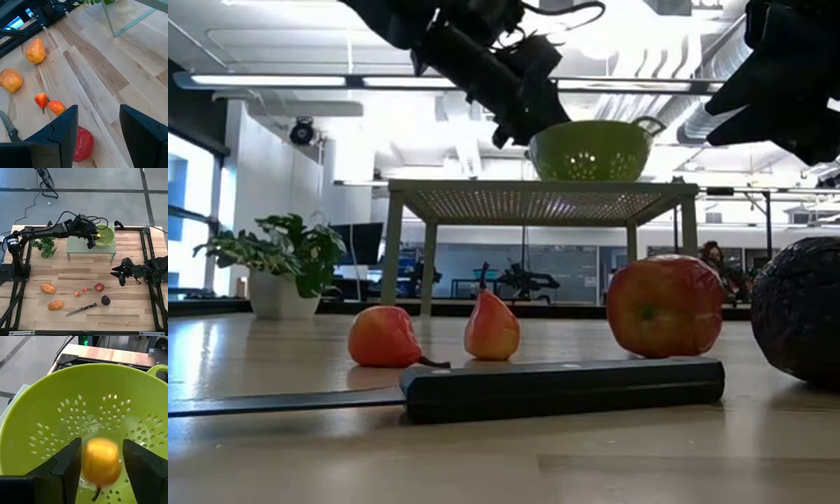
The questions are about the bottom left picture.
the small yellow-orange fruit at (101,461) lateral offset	0.3 cm left
